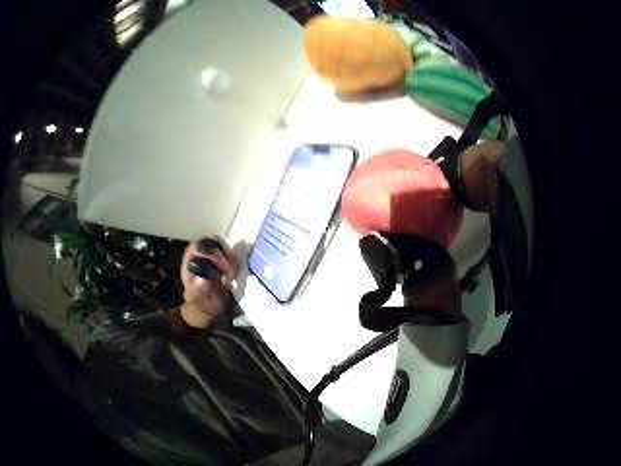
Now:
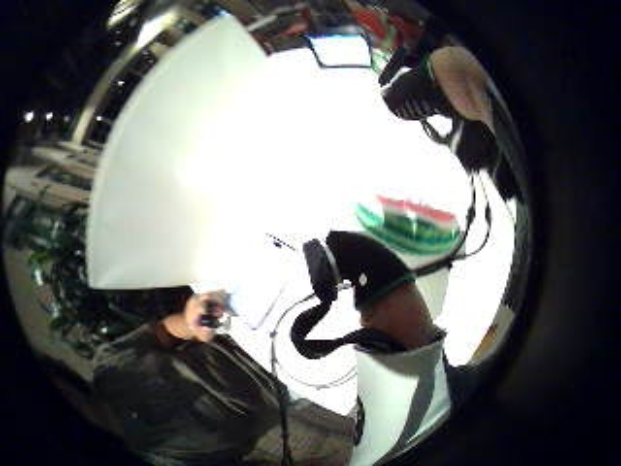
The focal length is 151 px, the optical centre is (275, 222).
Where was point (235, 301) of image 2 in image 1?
[259, 256]
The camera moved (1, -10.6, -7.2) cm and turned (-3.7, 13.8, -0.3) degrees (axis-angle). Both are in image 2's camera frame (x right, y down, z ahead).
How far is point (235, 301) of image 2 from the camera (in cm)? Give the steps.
Same point in image 1: (259, 256)
Lens distortion: too large to triangulate
Estimated depth ≈ 22.8 cm
